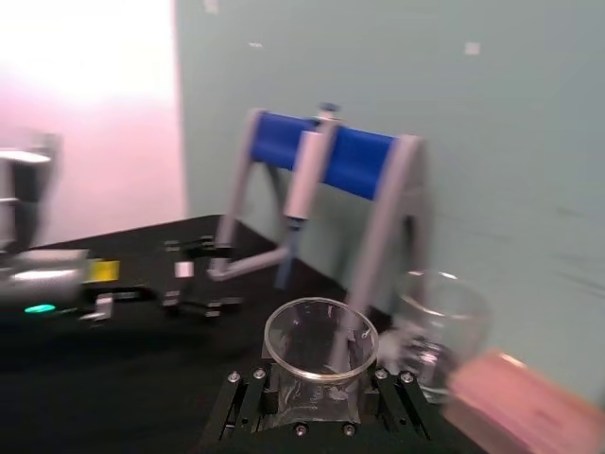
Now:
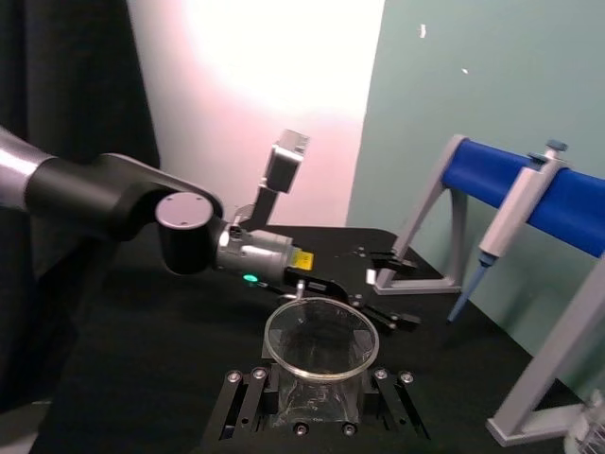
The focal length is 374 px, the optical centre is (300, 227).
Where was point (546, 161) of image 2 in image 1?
[322, 122]
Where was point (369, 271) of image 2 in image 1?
[179, 265]
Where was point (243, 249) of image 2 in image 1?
[15, 278]
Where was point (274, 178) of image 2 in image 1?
[19, 188]
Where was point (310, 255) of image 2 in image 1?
[114, 264]
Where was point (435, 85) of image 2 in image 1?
[234, 62]
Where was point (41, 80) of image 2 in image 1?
out of view
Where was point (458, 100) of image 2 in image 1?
[257, 75]
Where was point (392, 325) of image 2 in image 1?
[213, 313]
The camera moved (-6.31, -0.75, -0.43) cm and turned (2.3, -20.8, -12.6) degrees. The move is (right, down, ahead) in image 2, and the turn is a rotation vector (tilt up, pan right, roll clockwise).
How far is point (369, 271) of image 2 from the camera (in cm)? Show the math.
Same point in image 1: (179, 265)
Lens distortion: small
Corrected for the turn = (179, 265) rotated by (-2.3, 20.8, 12.6) degrees = (311, 266)
Parallax in x = 311 − 369 = -58 px
Pixels from centre = 311 − 300 = 11 px
Depth = (focal length × move right − pixels from centre × move ahead) ÷ parallax = (374 × (-6.31) − 11 × (-0.43)) ÷ (-58) = (-2359.94 − (-4.73)) ÷ (-58) = -2355.21 ÷ (-58) = 40.6 cm
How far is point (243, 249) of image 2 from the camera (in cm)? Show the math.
Same point in image 1: (15, 278)
Lens distortion: small
Corrected for the turn = (15, 278) rotated by (-2.3, 20.8, 12.6) degrees = (183, 244)
Parallax in x = 183 − 243 = -60 px
Pixels from centre = 183 − 300 = -117 px
Depth = (focal length × move right − pixels from centre × move ahead) ÷ parallax = (374 × (-6.31) − (-117) × (-0.43)) ÷ (-60) = (-2359.94 − 50.31) ÷ (-60) = -2410.25 ÷ (-60) = 40.2 cm
